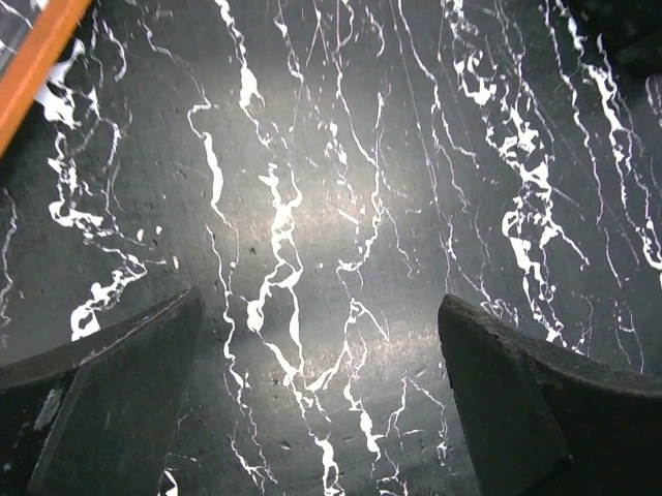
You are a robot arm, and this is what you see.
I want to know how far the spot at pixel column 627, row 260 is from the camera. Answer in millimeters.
Approximately 356 mm
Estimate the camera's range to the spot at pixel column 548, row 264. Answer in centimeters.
Approximately 33.6 cm
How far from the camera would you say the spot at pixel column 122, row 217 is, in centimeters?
Approximately 26.2 cm
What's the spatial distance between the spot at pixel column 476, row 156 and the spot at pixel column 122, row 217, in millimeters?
Approximately 268 mm
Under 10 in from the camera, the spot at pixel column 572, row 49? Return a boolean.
False
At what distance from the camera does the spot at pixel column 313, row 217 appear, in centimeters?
Approximately 29.2 cm
